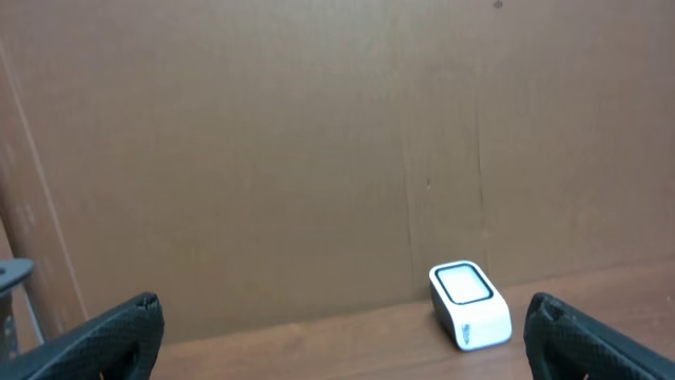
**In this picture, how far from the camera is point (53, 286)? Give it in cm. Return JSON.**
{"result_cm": 66.4}

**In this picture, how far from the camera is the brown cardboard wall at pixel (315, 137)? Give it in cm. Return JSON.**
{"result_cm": 61.8}

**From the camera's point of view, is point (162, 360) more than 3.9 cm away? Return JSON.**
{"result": true}

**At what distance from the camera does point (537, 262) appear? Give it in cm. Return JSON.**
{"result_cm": 68.5}

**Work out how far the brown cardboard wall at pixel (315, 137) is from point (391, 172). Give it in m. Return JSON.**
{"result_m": 0.153}

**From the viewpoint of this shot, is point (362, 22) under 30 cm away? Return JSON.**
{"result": false}

